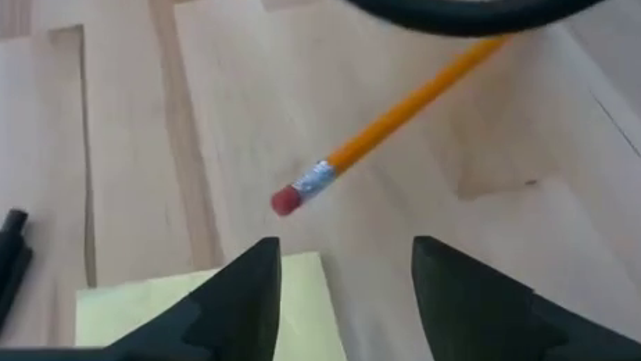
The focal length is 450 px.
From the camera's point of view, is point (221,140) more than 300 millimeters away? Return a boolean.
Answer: False
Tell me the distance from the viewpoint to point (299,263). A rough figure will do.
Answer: 152 millimeters, roughly.
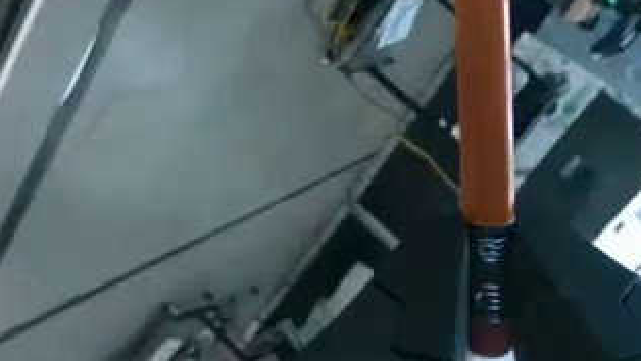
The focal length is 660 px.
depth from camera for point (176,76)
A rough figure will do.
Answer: Somewhere near 2240 millimeters.
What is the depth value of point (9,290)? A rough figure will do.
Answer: That's 2417 millimeters.
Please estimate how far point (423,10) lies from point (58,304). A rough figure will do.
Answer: About 2016 millimeters, straight-line.
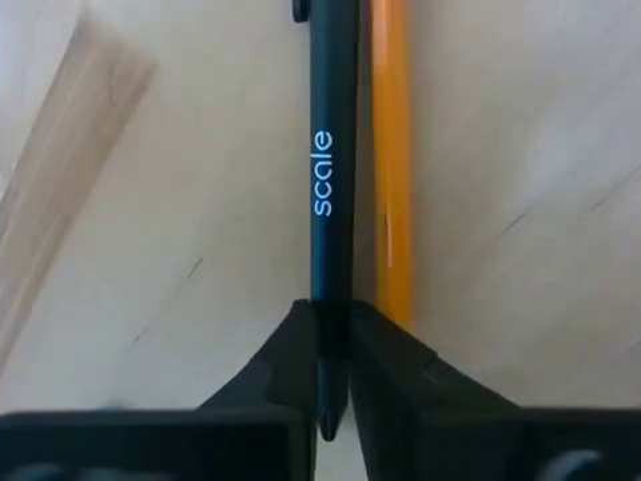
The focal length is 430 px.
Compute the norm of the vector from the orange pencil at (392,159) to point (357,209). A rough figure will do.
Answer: About 14 millimeters, straight-line.
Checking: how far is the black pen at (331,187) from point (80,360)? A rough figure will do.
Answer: I'd say 89 millimeters.
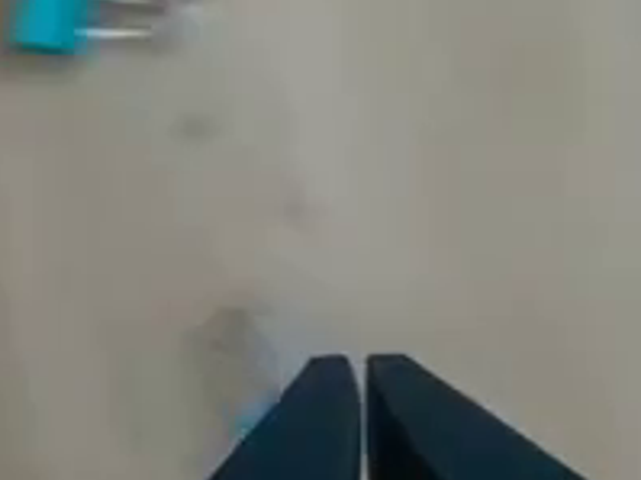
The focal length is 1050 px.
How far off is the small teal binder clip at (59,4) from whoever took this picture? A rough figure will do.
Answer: Approximately 159 millimeters.
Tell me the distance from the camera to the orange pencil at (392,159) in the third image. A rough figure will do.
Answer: About 92 millimeters from the camera.
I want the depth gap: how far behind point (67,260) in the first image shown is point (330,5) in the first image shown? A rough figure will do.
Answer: Around 70 millimeters deeper.
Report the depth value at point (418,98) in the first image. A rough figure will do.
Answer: The camera is 185 millimeters from point (418,98) in the first image.
